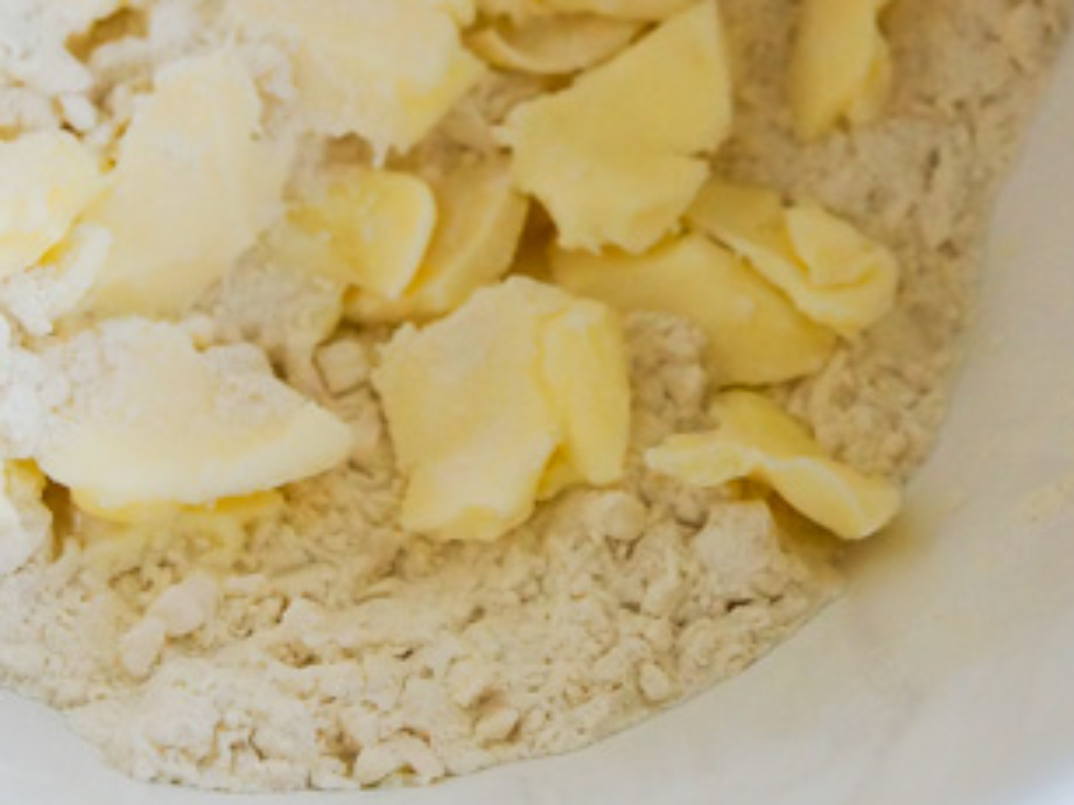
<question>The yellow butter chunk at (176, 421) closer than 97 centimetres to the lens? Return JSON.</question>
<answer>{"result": true}</answer>
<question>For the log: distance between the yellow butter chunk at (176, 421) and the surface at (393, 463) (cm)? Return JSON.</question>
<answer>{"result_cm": 3.1}</answer>
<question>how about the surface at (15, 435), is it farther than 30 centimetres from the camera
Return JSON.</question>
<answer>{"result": true}</answer>
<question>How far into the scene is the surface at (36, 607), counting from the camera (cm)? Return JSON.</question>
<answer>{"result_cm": 44.3}</answer>
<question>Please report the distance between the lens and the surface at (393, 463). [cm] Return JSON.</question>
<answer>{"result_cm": 46.6}</answer>
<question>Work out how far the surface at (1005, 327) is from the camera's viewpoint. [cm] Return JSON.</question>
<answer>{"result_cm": 47.2}</answer>
